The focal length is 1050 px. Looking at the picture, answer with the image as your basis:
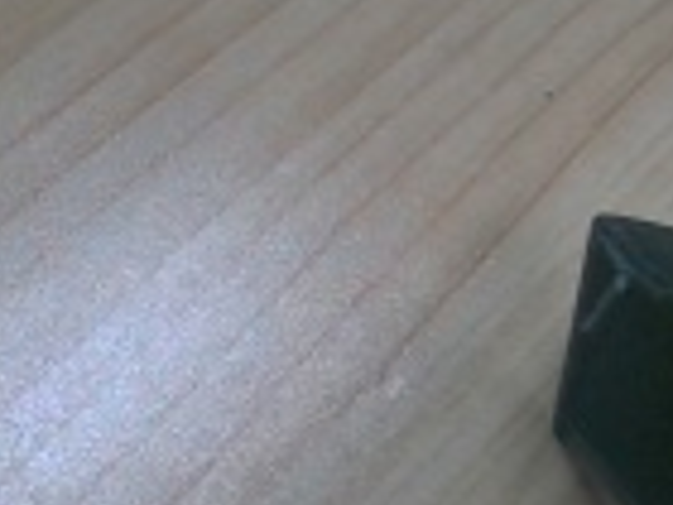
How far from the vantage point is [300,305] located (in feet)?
0.368

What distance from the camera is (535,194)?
12.5 cm

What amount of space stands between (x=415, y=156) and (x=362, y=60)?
0.014m

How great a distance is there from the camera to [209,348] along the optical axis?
0.108 meters

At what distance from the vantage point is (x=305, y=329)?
0.365ft

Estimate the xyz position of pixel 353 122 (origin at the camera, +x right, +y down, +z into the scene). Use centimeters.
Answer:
(0.1, -1.5, 12.4)

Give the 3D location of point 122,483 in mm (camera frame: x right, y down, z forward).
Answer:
(-21, 23, 100)

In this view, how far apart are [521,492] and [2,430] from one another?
0.052 metres

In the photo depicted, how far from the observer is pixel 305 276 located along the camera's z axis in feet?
0.374

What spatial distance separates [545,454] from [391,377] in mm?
17

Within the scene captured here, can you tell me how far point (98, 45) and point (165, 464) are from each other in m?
0.051

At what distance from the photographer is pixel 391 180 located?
12.2 cm

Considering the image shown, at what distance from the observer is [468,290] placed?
4.62 inches

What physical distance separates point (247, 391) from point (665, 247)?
0.043 meters

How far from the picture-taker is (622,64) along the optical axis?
0.445 ft

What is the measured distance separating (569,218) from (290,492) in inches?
1.78

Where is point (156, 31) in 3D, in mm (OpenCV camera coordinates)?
(-22, -26, 124)

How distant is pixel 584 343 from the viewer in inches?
3.52
